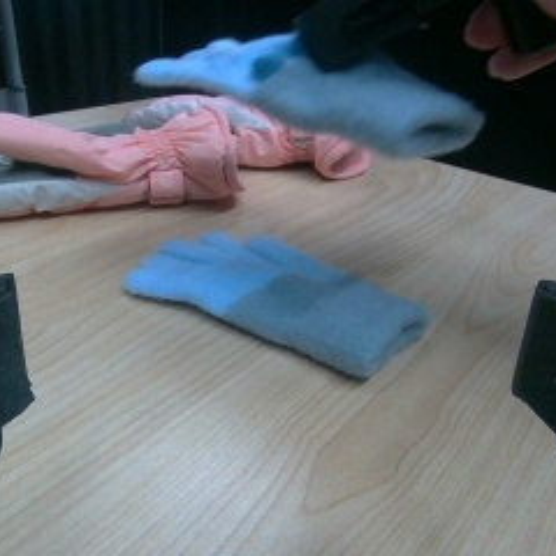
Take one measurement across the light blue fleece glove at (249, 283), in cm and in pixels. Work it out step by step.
Actual size ≈ 12.8 cm
Edge pixels: (161, 250), (409, 343)
Apparent size = √((409 − 161)² + (343 − 250)²) = 265 px
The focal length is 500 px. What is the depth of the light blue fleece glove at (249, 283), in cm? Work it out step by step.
Distance = focal length × actual size ÷ apparent size = 500 × 12.8 ÷ 265 = 24.2 cm
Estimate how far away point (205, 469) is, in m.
0.159
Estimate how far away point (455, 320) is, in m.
0.235
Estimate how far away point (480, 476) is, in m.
0.161
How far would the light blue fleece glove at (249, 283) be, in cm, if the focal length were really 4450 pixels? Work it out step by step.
Distance = focal length × actual size ÷ apparent size = 4450 × 12.8 ÷ 265 = 214.9 cm
